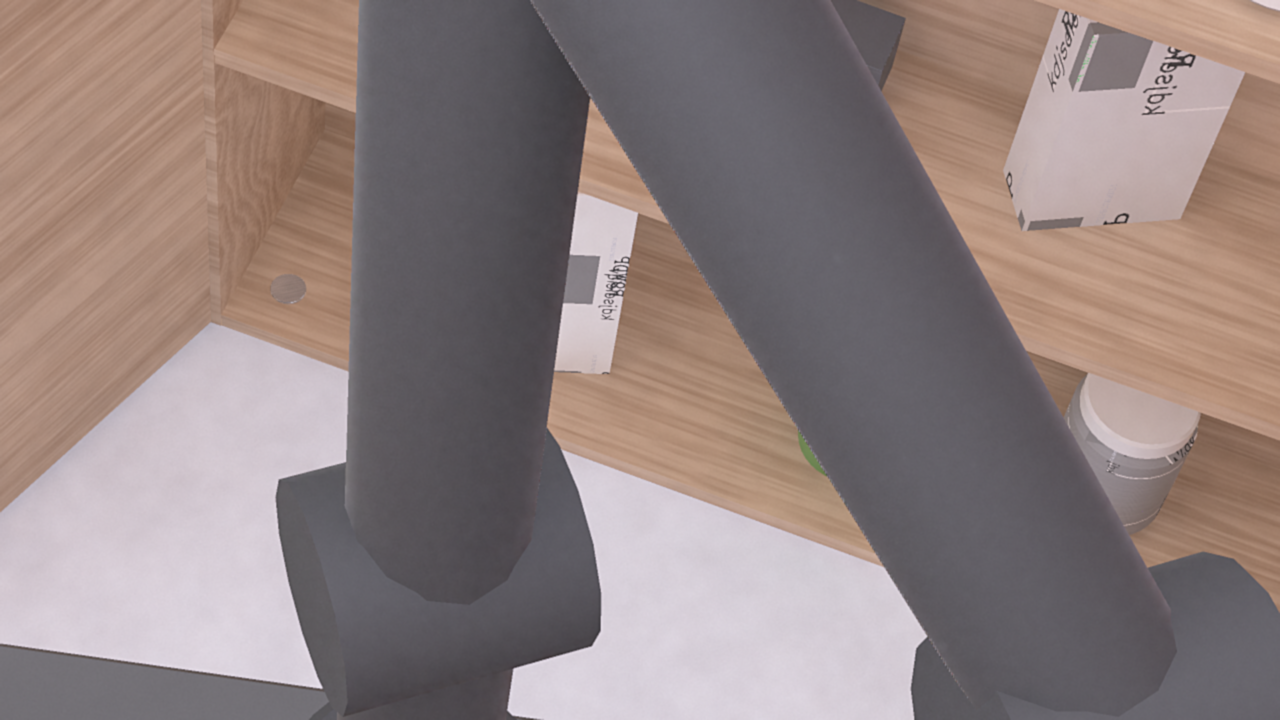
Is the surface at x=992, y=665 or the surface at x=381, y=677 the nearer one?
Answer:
The surface at x=992, y=665.
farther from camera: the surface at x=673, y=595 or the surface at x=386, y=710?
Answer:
The surface at x=673, y=595.
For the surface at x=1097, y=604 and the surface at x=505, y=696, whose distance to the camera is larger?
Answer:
The surface at x=505, y=696.
